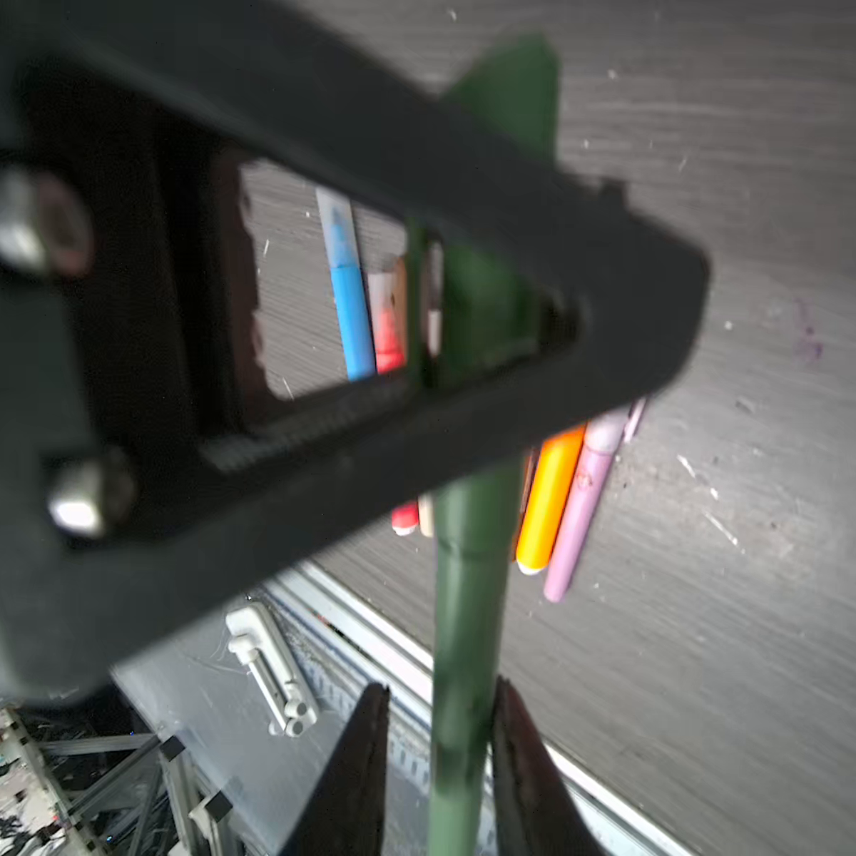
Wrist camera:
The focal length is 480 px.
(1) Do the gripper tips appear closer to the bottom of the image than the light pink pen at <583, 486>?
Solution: Yes.
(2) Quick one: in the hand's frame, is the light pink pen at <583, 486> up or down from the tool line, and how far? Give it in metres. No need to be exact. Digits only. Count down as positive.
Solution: 0.02
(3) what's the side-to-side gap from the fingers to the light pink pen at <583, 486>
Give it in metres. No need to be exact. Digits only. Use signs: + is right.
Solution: 0.06
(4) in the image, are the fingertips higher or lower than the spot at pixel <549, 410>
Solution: Lower.
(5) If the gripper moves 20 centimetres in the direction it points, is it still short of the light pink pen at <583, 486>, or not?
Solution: No.
